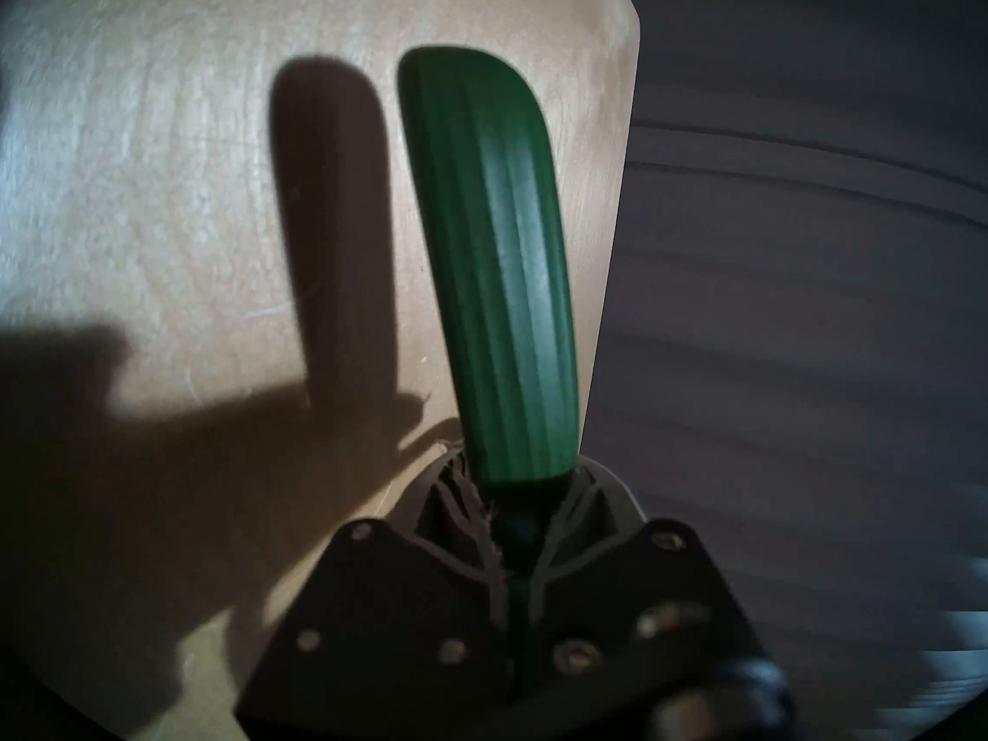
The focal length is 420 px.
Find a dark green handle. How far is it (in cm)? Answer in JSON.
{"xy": [478, 140], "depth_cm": 6.8}
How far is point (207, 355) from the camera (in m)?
0.066
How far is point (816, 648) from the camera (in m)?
1.109
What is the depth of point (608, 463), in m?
1.214
